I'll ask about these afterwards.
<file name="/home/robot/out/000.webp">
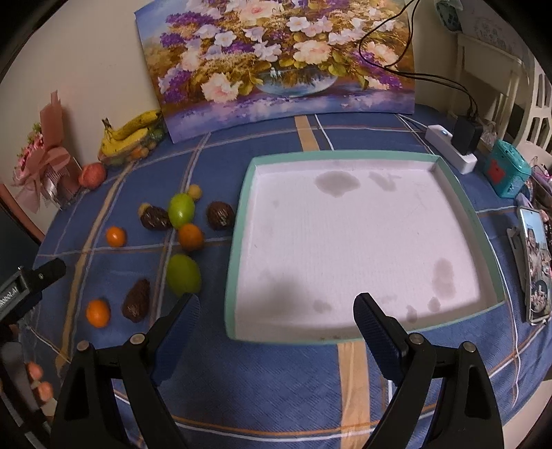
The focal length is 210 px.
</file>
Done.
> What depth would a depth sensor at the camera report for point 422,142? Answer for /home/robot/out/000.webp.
299mm.
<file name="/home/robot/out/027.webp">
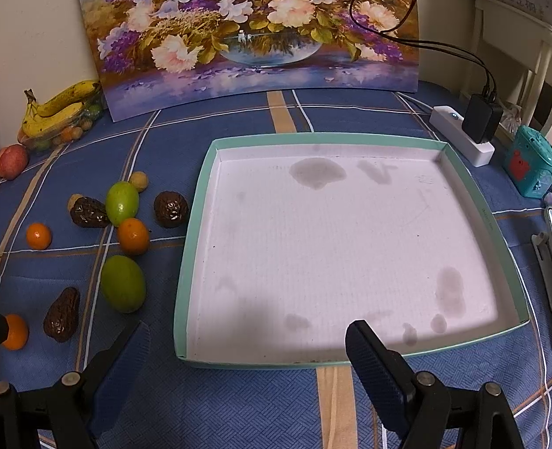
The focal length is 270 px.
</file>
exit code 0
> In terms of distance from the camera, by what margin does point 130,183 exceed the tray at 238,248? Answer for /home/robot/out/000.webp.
159mm.
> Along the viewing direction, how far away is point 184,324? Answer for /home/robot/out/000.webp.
85mm.
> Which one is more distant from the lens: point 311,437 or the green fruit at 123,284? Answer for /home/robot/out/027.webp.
The green fruit at 123,284.
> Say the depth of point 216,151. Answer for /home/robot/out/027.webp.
289mm.
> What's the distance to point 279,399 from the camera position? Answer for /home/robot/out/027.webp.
154mm.
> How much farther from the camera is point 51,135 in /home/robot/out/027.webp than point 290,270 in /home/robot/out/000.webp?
163mm.
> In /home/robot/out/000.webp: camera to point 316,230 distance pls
231mm.
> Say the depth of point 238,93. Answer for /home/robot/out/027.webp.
420mm.
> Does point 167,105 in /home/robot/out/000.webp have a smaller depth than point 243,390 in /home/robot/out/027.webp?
No.
